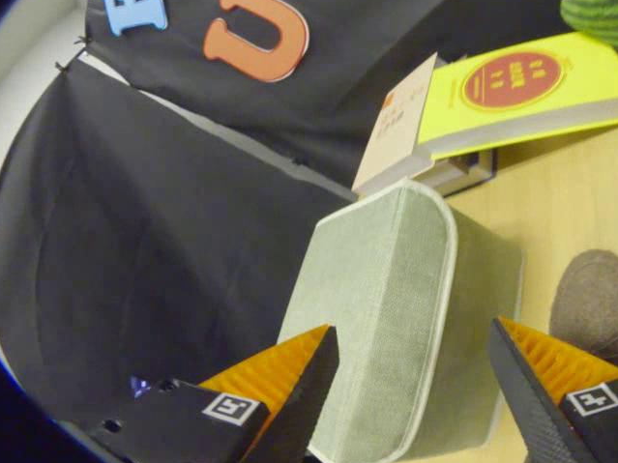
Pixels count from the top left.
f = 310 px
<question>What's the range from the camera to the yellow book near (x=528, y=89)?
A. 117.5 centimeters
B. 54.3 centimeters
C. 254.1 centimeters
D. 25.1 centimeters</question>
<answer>D.</answer>
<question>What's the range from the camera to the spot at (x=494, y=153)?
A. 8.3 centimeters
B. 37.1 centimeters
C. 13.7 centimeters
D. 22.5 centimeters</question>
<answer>B.</answer>
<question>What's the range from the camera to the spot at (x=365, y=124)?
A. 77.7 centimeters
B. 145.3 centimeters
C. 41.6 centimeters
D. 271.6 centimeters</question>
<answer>A.</answer>
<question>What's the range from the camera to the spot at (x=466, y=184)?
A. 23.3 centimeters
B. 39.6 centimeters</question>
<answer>B.</answer>
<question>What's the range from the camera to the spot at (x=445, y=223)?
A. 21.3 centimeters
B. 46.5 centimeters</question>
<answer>A.</answer>
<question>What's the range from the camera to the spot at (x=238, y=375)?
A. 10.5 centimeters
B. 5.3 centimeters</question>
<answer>A.</answer>
